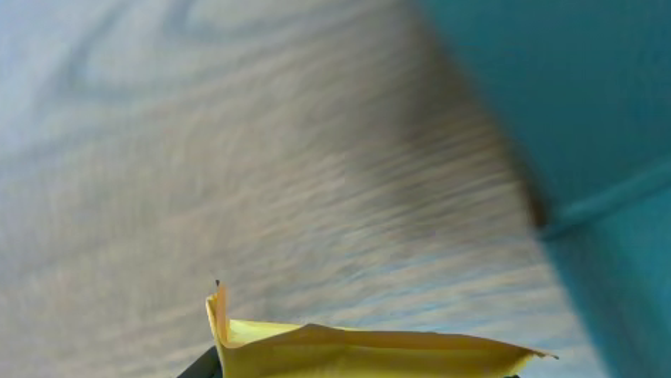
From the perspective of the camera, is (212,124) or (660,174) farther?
(212,124)

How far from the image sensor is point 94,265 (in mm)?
279

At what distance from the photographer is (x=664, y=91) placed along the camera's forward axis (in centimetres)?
19.7

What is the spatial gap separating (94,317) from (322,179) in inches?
6.39

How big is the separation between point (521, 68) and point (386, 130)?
0.070 meters

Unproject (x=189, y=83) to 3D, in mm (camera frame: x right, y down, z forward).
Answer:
(-86, -62, 275)

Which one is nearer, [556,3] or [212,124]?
[556,3]

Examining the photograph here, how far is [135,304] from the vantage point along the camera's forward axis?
0.266 metres

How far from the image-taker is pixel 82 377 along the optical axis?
0.887 ft

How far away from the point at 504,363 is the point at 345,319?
0.504 feet

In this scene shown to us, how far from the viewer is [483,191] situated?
216 millimetres

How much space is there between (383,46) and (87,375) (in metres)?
0.253

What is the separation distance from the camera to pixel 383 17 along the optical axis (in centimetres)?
24.4

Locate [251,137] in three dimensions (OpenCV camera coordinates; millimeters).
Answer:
(-46, -28, 258)

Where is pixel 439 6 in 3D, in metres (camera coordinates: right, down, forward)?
(0.052, -0.092, 0.234)

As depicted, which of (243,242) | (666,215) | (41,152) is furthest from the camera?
(41,152)

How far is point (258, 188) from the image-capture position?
0.827 ft

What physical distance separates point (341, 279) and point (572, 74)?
14.6 centimetres

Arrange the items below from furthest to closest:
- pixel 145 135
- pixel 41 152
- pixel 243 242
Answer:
pixel 41 152 > pixel 145 135 > pixel 243 242

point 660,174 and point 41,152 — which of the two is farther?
point 41,152

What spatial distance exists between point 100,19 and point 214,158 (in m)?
0.131

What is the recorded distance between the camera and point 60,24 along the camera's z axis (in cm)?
31.3

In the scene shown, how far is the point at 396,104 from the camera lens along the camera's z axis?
235 millimetres
